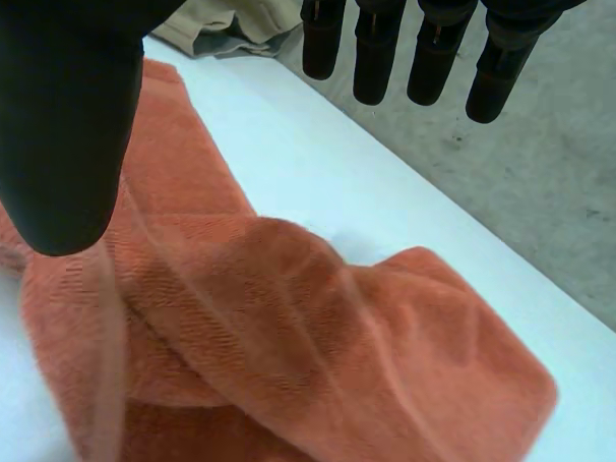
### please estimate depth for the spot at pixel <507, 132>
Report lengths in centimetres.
55.7

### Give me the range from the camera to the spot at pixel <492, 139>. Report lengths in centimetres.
56.9

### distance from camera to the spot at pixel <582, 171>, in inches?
20.7

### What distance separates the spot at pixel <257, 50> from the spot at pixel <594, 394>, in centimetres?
66.7

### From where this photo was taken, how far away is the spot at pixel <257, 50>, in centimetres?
65.9

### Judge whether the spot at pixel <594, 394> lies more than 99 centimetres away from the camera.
no

